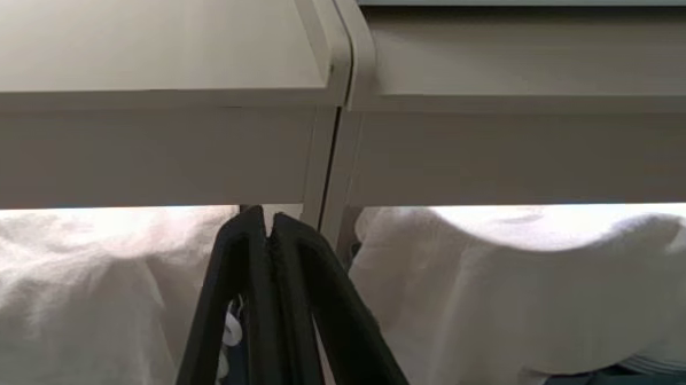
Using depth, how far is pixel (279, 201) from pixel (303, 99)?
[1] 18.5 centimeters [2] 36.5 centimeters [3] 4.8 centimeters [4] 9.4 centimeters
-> [4] 9.4 centimeters
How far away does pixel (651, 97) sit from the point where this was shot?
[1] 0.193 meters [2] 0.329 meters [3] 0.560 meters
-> [3] 0.560 meters
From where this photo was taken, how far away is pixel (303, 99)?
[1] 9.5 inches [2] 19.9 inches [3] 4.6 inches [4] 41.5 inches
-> [2] 19.9 inches
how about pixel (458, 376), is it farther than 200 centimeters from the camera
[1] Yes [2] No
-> [2] No
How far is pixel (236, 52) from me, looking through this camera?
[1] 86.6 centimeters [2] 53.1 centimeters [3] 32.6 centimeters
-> [2] 53.1 centimeters
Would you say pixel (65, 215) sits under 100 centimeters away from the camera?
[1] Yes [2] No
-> [1] Yes
